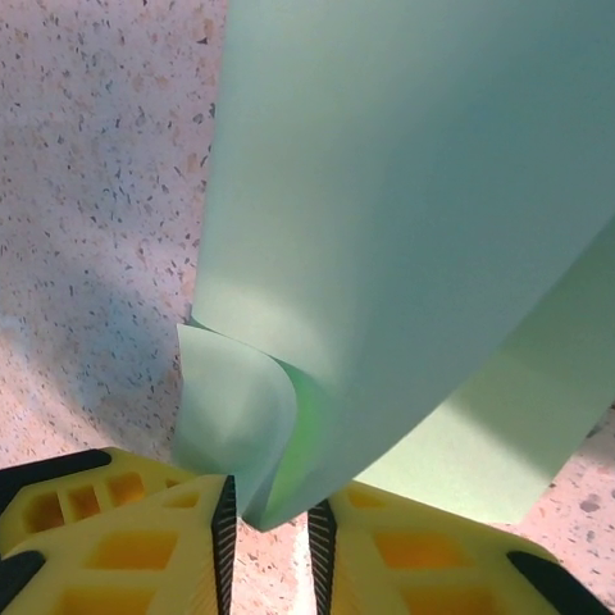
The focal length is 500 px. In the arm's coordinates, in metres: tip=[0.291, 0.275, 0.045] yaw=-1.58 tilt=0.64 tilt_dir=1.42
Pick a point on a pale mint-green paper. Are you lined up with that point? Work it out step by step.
Pale mint-green paper: at (420, 159)
Spot straight below the gripper: (354, 418)
Offset right in the image ≈ 0.010 m
Offset up in the image ≈ 0.058 m
Image right, in the arm's axes = (cos(yaw), sin(yaw)) = (cos(-1.58), sin(-1.58)) = (-0.009, -1.000)
Image up, in the arm's axes = (-sin(yaw), cos(yaw)) = (1.000, -0.009)
Move = offset right × image right + offset up × image up = 0.010 × (-0.009, -1.000) + 0.058 × (1.000, -0.009) = (0.058, -0.011) m
New position = tip + move = (0.291, 0.275) + (0.058, -0.011) = (0.349, 0.264) m
Length of the move = √(0.058² + (-0.011)²) = 0.059 m
Lined up (within 0.02 m)? 0.059 ≥ 0.02, so no
